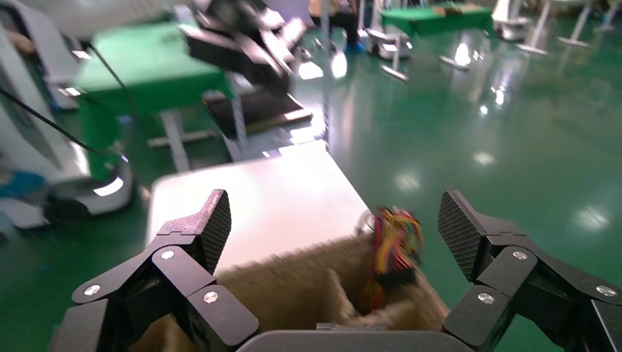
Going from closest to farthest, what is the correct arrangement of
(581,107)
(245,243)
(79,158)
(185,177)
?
(245,243) < (185,177) < (79,158) < (581,107)

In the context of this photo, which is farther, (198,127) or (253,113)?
(198,127)

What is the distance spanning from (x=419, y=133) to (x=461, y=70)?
2016 millimetres

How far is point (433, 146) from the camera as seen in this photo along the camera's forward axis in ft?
8.33

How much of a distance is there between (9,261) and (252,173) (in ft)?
4.97

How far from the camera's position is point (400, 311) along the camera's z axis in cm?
38.6

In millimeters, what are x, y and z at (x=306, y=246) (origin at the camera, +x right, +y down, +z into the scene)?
(-18, 168, 812)

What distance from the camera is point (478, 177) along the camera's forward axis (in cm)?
217.9

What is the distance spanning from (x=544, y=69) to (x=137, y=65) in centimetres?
472.3

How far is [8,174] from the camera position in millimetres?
1563

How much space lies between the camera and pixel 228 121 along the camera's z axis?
1906 mm

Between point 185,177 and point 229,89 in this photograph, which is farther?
point 229,89

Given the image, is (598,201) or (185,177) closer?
(185,177)

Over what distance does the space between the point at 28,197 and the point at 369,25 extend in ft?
16.19

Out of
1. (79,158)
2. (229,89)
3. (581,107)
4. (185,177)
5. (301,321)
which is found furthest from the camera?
(581,107)

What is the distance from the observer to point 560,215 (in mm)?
1853

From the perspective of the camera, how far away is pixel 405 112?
306.6 centimetres

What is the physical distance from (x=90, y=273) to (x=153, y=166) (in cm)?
96.4

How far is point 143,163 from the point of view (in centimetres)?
236.2

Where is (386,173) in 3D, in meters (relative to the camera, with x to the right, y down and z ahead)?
(0.508, -0.043, 2.242)

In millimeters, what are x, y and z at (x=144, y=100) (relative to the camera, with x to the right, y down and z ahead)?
(-683, -322, 1288)

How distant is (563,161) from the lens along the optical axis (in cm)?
233.4

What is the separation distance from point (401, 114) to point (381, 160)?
896mm
